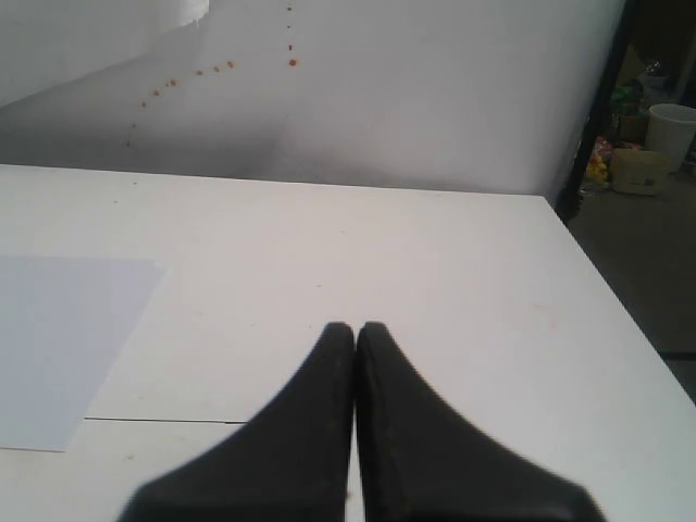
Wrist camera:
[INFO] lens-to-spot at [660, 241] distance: 224.6 cm
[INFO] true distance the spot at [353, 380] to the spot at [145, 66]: 71.0 cm
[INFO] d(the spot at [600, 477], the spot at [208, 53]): 62.8 cm
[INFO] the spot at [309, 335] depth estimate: 45.3 cm
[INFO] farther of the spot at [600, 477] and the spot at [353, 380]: the spot at [600, 477]
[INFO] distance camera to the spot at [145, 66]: 70.7 cm
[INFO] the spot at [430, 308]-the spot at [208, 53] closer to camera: the spot at [430, 308]
